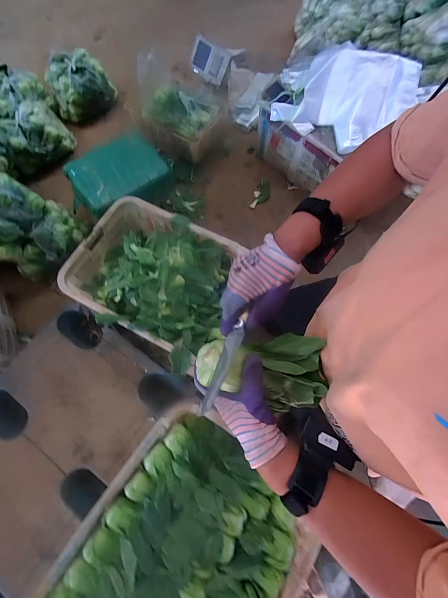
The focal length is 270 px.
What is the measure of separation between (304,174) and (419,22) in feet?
2.987

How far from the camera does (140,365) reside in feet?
3.597

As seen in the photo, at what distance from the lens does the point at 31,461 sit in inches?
39.88

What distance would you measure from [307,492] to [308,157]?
4.614 feet

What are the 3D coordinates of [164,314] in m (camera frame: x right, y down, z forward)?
(-0.212, 0.051, 0.941)

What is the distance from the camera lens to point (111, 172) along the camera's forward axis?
118.2cm

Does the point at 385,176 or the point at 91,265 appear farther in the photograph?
the point at 91,265

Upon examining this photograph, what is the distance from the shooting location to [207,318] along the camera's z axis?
3.308 ft

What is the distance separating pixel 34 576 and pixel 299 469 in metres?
1.137

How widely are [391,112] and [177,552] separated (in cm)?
173.4

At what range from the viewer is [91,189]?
114.9 centimetres

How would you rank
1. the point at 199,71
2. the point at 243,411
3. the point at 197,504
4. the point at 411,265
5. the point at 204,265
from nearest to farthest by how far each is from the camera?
the point at 411,265 < the point at 243,411 < the point at 197,504 < the point at 204,265 < the point at 199,71

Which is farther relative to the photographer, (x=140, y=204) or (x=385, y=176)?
(x=140, y=204)

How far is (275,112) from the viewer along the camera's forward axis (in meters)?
1.219

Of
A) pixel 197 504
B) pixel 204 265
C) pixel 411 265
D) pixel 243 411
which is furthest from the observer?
pixel 204 265

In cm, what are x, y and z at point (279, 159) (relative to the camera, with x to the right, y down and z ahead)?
(29.9, -76.1, 141.3)

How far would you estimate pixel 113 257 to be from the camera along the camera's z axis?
1.187 m

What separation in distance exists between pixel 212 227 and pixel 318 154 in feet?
2.036

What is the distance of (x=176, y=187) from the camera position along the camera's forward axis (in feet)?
4.980

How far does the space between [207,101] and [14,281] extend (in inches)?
51.95

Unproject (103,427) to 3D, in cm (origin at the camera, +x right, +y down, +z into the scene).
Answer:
(-46.6, 49.3, 104.6)

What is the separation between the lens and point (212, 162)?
1.516 metres
